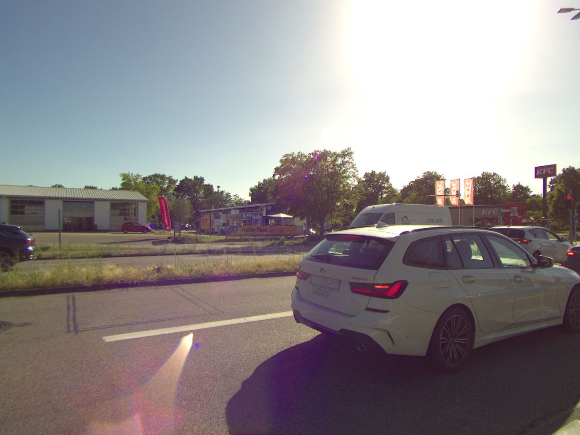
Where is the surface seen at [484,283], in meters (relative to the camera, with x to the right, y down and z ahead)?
(2.13, 0.69, 4.02)

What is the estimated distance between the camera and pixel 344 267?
3567mm

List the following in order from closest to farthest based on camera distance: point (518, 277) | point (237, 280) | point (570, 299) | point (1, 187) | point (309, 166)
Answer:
1. point (518, 277)
2. point (570, 299)
3. point (237, 280)
4. point (309, 166)
5. point (1, 187)

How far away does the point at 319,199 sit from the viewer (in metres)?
32.7

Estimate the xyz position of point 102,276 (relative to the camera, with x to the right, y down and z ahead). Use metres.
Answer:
(-4.17, 1.26, 7.76)

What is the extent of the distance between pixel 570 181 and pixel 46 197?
263ft

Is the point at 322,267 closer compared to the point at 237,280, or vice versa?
the point at 322,267

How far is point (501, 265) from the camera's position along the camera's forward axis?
434cm

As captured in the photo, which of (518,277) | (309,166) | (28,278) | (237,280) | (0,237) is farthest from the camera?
(309,166)

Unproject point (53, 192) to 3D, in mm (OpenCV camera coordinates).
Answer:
(-33137, -3397, 48438)

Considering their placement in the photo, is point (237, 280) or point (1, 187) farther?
point (1, 187)

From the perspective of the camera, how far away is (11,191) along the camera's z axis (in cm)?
4541

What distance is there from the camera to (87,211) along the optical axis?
50.0m

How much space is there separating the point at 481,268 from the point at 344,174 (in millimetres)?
30049

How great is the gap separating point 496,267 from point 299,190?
31159mm

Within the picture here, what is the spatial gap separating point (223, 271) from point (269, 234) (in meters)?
26.4

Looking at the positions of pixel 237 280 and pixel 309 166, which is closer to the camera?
pixel 237 280

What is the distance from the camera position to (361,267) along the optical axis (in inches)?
136

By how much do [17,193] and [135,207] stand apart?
581 inches

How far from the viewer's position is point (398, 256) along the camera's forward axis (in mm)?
3565

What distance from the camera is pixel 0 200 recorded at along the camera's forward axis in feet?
145

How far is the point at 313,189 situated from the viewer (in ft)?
99.6

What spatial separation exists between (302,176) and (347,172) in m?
4.42
